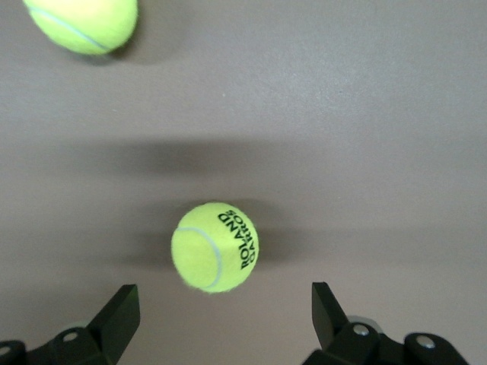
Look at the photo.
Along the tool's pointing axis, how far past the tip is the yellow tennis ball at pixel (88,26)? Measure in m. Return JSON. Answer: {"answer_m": 0.038}
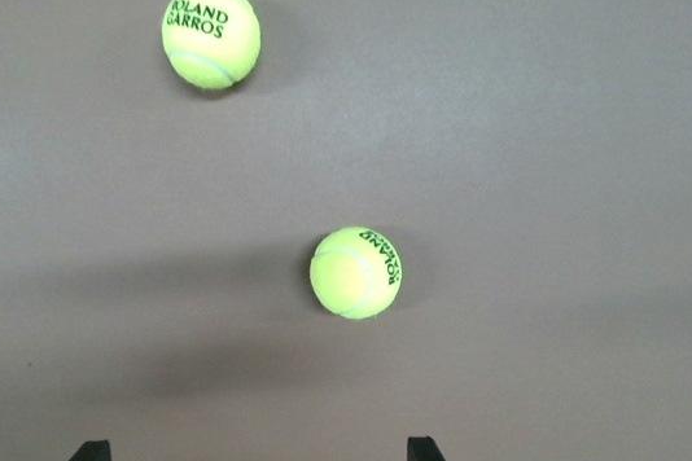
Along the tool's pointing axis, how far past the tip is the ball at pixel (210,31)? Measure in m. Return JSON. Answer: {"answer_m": 0.181}
